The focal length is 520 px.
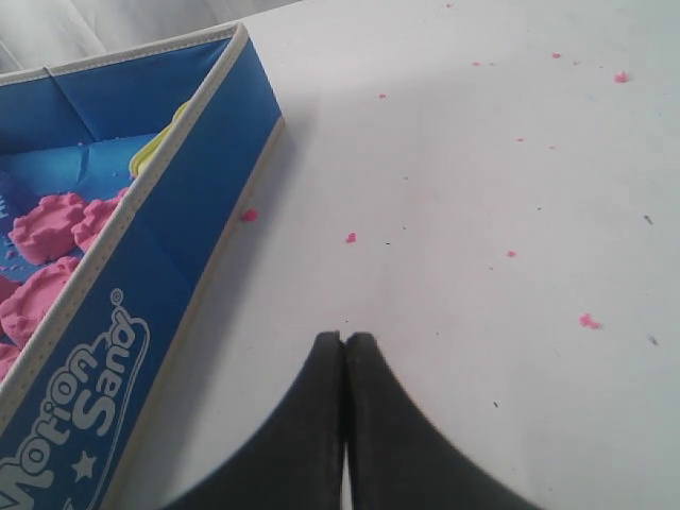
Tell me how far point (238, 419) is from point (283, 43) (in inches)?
16.64

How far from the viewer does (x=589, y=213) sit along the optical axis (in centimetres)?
29.3

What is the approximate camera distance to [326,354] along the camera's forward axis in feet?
0.34

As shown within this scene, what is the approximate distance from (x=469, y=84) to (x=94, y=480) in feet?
1.17

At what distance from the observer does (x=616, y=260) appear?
0.874 feet

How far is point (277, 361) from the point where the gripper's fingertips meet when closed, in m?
0.17

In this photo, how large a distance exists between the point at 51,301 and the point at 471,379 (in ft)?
0.85

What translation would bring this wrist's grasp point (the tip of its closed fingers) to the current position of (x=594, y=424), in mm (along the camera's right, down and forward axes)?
(102, 46, 95)

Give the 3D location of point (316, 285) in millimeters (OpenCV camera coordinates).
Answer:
(-13, 32, 309)

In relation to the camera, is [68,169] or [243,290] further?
[68,169]

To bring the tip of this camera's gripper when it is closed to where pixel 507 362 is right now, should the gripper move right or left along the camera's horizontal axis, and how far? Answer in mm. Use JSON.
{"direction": "right", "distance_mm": 76}

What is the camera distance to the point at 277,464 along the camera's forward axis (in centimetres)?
6.8

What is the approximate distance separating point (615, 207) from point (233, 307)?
8.86 inches

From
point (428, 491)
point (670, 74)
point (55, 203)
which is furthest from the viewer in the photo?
point (55, 203)

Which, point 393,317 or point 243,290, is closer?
point 393,317

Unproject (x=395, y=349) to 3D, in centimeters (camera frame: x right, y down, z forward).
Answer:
(2.9, 5.9, 26.4)

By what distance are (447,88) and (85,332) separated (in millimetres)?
311

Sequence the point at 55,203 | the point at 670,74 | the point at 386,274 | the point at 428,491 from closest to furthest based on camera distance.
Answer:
the point at 428,491 < the point at 386,274 < the point at 670,74 < the point at 55,203

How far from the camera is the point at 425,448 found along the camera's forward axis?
7.3cm

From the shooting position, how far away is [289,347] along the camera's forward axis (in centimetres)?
28.2

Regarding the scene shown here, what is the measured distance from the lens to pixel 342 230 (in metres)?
0.34

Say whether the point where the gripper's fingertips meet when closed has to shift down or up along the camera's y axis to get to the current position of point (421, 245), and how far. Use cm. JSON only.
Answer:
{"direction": "up", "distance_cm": 2.4}

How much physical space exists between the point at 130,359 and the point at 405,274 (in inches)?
6.01

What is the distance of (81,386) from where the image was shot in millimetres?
240

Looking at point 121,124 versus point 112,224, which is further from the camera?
point 121,124

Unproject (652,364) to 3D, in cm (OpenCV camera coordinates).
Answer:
(13.4, 5.7, 22.5)

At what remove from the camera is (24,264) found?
1.335ft
